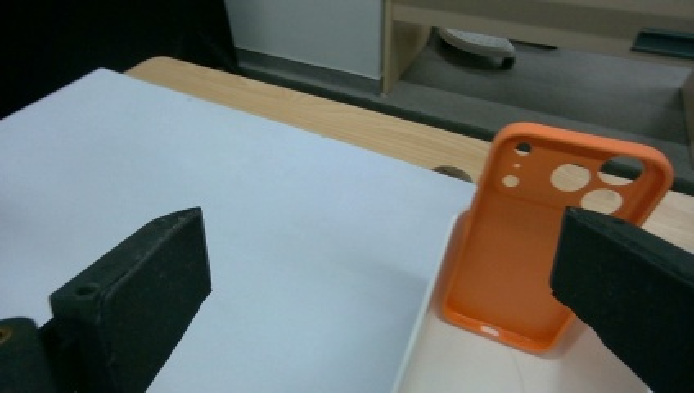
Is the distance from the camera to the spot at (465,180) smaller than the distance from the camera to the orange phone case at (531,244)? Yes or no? No.
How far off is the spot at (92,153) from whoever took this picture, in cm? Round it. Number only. 41
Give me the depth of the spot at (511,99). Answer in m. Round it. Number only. 1.51
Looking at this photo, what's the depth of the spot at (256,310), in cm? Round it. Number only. 27
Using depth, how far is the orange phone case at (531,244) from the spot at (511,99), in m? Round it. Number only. 1.51
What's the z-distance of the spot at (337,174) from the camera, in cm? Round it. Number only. 37
